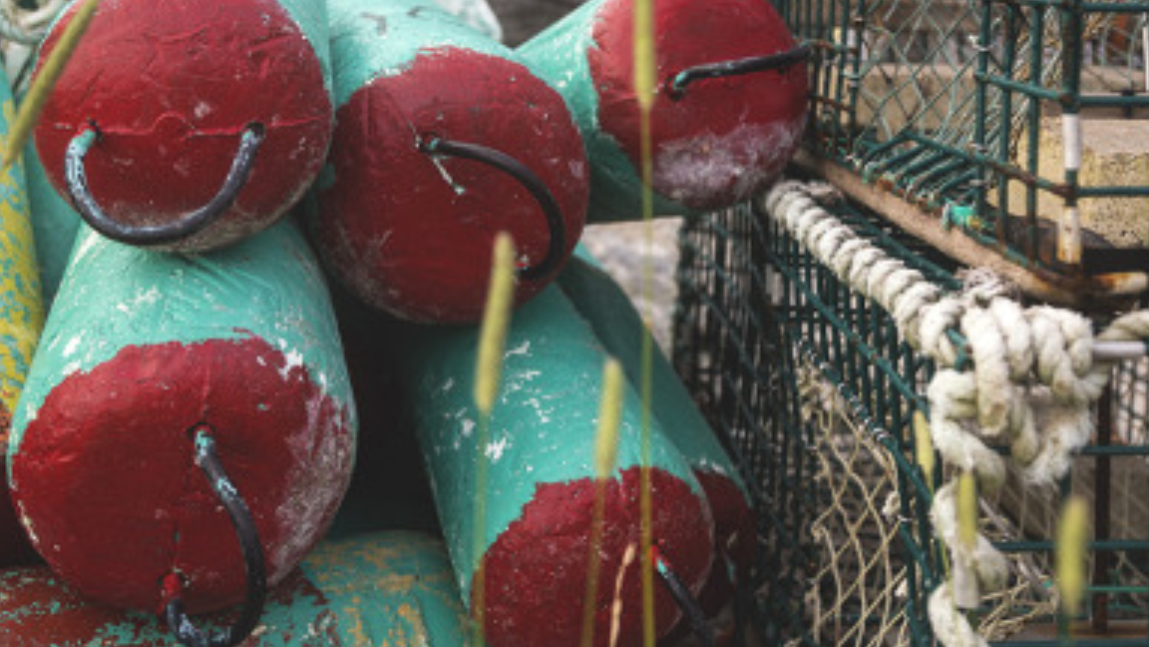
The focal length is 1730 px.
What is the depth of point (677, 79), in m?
0.968
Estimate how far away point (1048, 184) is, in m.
0.738
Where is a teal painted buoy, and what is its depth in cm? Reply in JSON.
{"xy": [157, 405], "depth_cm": 77.8}
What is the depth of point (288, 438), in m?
0.807
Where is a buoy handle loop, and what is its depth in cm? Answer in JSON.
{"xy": [157, 232], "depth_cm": 79.1}
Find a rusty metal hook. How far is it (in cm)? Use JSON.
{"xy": [246, 552], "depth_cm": 77.3}
